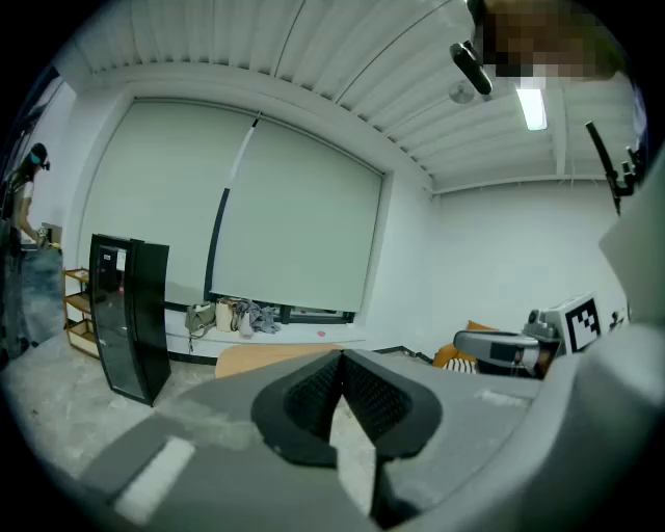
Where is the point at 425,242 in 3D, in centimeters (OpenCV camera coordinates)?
(138.3, -40.2, 218.1)

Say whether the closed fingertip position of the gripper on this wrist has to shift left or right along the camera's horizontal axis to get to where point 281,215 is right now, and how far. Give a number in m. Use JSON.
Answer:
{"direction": "left", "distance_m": 0.535}

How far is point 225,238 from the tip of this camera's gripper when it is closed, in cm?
157.1

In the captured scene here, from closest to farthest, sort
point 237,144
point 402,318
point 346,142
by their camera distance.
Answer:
point 237,144 → point 346,142 → point 402,318

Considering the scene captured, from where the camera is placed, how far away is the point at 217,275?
4.181ft

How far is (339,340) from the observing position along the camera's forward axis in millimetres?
1606

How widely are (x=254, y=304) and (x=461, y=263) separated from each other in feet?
8.326

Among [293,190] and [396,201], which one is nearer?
[293,190]

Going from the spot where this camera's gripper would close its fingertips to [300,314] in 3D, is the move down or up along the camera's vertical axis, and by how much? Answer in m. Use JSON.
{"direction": "down", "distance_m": 0.522}

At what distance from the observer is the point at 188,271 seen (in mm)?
1109

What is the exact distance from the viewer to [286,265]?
5.022 ft

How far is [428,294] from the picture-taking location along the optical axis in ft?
6.992

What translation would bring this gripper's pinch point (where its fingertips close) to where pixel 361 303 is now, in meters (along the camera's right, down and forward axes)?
(0.322, 0.392, 1.825)

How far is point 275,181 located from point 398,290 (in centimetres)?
194.2

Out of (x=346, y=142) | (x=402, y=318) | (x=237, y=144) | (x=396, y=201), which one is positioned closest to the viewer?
(x=237, y=144)

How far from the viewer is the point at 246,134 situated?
114.4 centimetres

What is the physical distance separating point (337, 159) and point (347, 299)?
167.4 cm

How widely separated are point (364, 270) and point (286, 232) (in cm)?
102.3

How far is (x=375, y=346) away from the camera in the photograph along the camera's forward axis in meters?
1.952

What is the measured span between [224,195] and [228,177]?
0.180 meters

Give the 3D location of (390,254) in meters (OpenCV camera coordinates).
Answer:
(0.678, -0.182, 1.855)

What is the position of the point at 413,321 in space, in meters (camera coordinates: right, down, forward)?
(1.228, 0.832, 2.246)

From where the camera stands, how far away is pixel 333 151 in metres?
1.566

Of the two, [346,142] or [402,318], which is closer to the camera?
[346,142]

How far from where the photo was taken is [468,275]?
5.640 feet

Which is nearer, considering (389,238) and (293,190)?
(293,190)

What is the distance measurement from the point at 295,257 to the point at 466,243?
2237 millimetres
